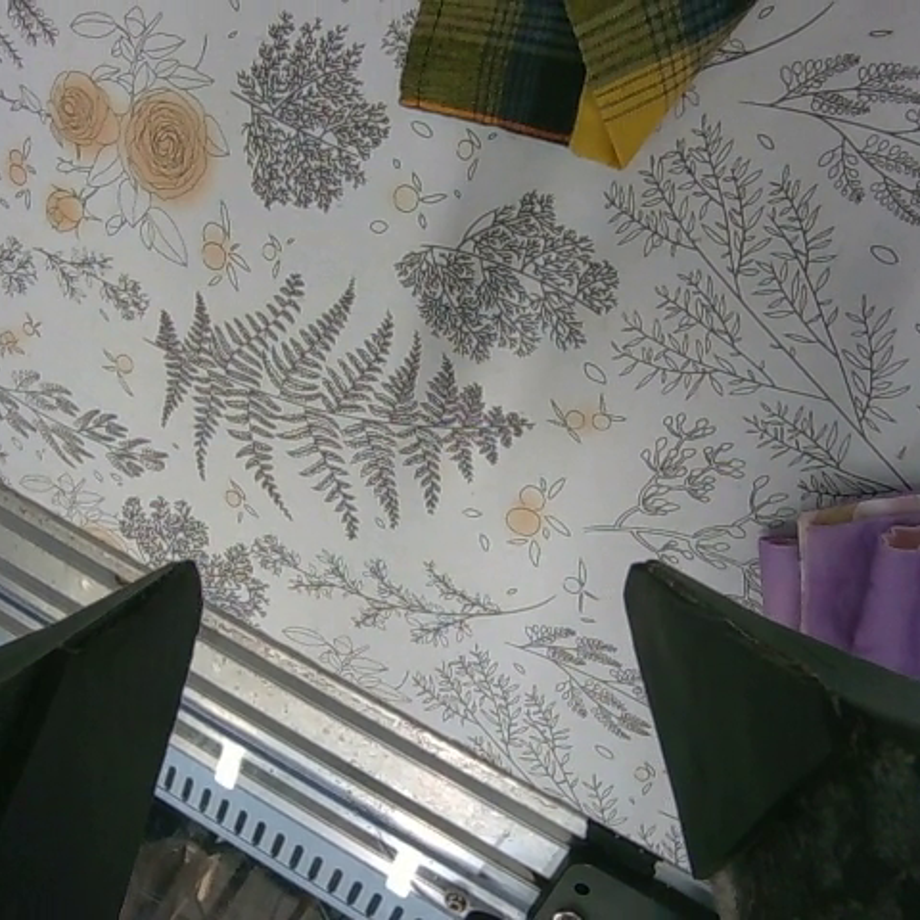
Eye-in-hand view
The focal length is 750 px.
the plaid fabric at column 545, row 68 ahead of fingertips along the tool axis: 15cm
sideways alignment to the plaid fabric: 4cm right
